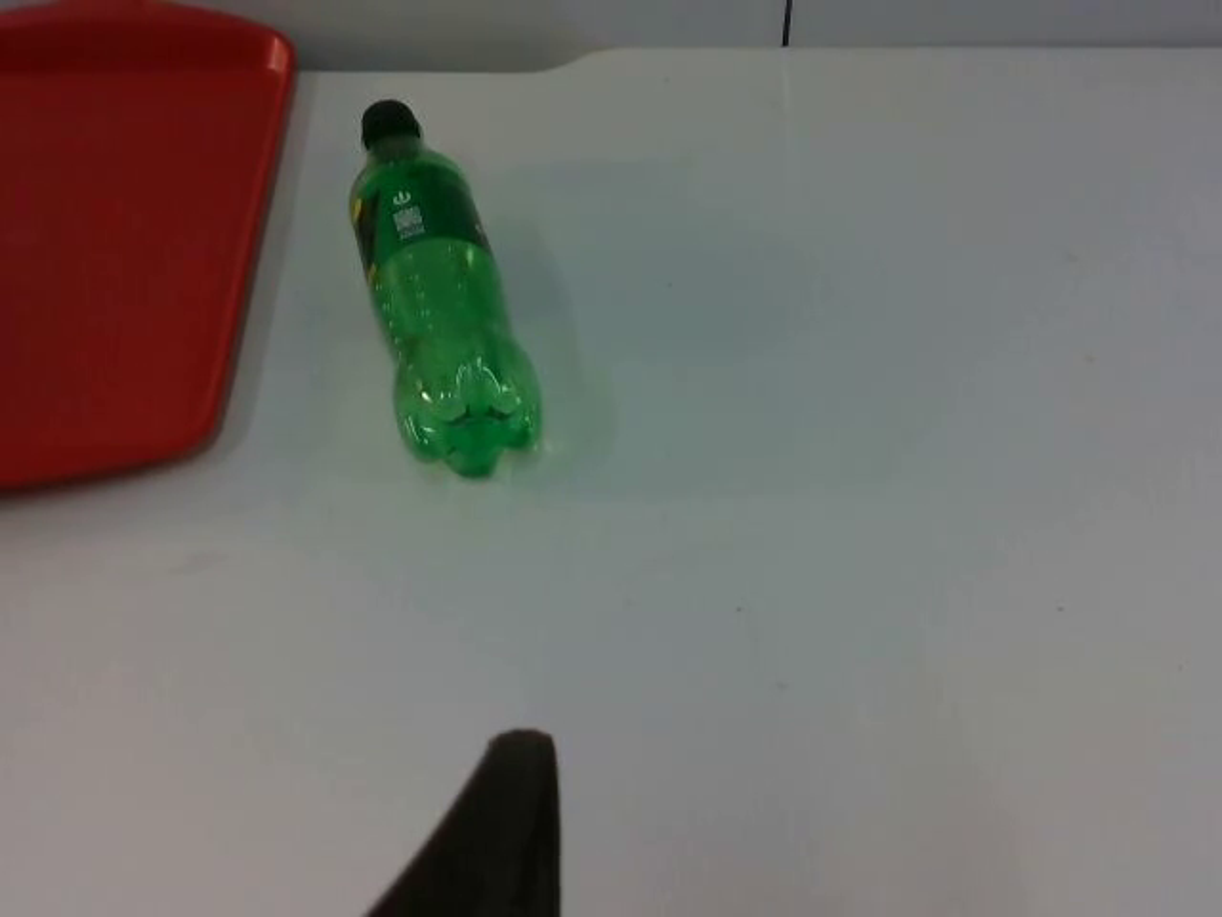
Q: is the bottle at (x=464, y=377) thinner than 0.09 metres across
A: Yes.
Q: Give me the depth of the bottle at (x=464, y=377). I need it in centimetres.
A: 47.7 centimetres.
